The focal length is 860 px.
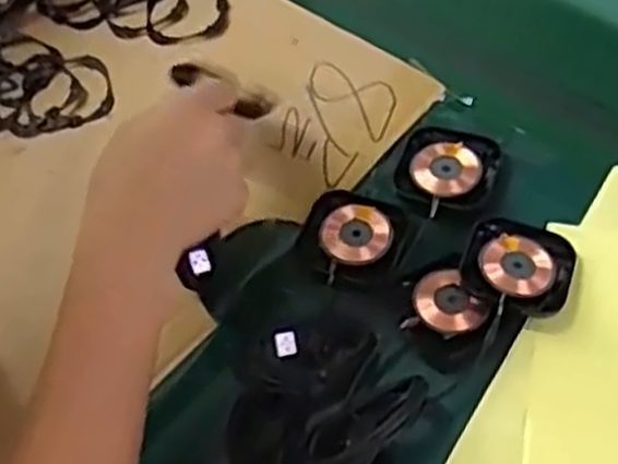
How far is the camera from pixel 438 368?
461 millimetres

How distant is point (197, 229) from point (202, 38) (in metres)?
0.228

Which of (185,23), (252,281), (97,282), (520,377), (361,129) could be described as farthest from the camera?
(185,23)

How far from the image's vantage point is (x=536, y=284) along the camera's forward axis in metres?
0.470

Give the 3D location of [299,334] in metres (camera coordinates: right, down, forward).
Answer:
(-0.005, 0.054, 0.454)

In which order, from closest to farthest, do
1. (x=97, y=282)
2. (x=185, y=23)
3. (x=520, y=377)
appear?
(x=97, y=282)
(x=520, y=377)
(x=185, y=23)

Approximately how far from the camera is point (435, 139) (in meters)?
0.532

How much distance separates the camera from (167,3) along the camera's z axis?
2.084 feet

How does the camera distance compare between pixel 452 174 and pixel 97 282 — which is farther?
pixel 452 174

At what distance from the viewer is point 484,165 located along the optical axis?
51.9 cm

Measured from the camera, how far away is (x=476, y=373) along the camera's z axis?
0.449 metres

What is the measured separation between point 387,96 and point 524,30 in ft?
0.437

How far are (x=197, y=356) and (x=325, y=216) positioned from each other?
11.1 cm

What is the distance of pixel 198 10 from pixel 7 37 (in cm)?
13.8

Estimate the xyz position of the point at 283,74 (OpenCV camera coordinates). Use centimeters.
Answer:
(-1.7, -10.4, 58.4)

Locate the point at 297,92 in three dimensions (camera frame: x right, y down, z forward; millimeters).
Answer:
(-7, -91, 576)

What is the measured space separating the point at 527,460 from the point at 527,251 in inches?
4.55

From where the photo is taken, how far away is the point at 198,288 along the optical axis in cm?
49.9

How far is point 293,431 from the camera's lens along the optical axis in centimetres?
43.9

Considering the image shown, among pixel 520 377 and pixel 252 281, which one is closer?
pixel 520 377

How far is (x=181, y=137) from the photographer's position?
1.421 feet

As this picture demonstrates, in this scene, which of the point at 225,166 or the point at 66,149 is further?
the point at 66,149

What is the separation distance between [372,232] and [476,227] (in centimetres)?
6.0
